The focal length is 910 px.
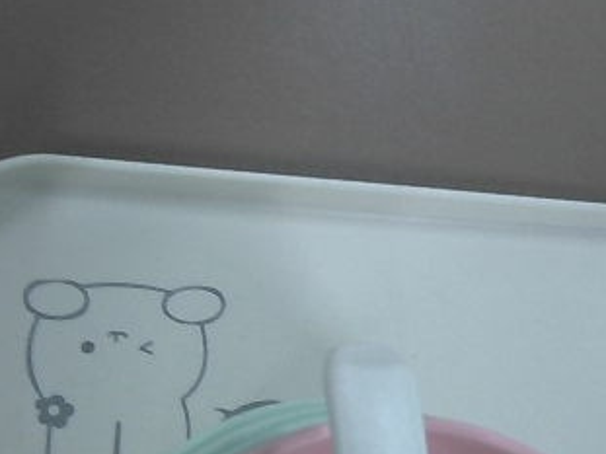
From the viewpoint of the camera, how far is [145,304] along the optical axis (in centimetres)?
28.1

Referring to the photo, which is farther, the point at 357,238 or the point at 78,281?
the point at 357,238

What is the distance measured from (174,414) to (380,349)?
0.071m

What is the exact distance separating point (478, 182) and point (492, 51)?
0.049 meters

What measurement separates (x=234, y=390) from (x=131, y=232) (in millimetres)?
59

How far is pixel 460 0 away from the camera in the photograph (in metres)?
0.327

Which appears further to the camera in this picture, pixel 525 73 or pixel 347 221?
pixel 525 73

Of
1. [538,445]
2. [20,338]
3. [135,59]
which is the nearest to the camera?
[20,338]

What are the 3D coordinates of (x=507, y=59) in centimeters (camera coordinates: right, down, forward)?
(7.5, -6.1, 33.0)

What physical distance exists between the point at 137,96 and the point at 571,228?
15.9 cm

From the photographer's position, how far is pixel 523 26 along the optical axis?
0.333m

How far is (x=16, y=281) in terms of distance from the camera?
0.891ft

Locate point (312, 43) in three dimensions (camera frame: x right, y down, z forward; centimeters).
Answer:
(0.3, -6.2, 30.9)

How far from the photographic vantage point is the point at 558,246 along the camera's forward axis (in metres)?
0.323

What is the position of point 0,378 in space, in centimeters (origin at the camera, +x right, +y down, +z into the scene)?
(-8.8, 4.5, 26.7)

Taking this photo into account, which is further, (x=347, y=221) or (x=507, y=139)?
(x=507, y=139)

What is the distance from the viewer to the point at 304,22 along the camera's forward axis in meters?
0.309

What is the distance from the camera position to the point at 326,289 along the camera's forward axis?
29.8cm

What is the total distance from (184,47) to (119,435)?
0.124 meters

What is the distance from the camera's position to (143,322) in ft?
0.919

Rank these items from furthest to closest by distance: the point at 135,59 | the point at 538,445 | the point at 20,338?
the point at 538,445 → the point at 135,59 → the point at 20,338

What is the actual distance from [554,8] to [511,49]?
25mm

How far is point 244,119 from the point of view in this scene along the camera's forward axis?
11.78 inches
